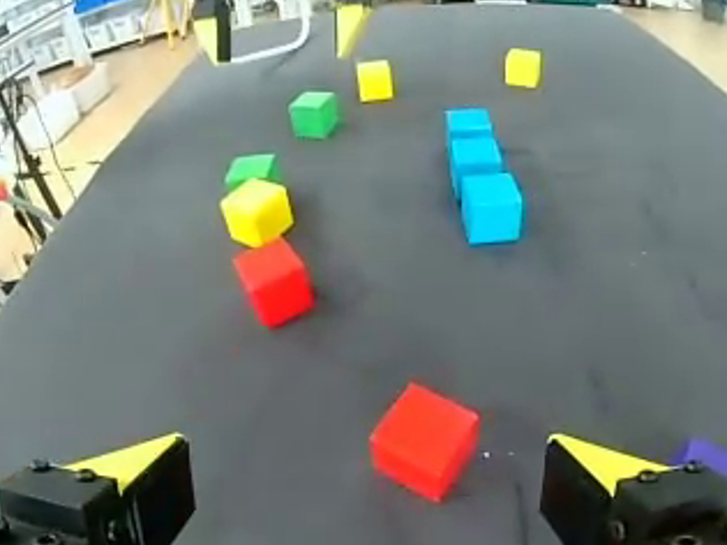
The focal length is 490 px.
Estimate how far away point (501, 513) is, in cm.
17.1
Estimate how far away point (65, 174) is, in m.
2.136
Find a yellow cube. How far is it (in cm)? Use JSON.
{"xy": [259, 208], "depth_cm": 28.2}
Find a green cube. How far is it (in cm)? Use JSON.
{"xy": [315, 109], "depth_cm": 38.1}
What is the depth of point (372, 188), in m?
0.337
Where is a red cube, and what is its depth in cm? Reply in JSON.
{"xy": [273, 275], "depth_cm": 23.7}
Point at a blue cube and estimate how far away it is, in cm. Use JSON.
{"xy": [490, 195], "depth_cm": 27.1}
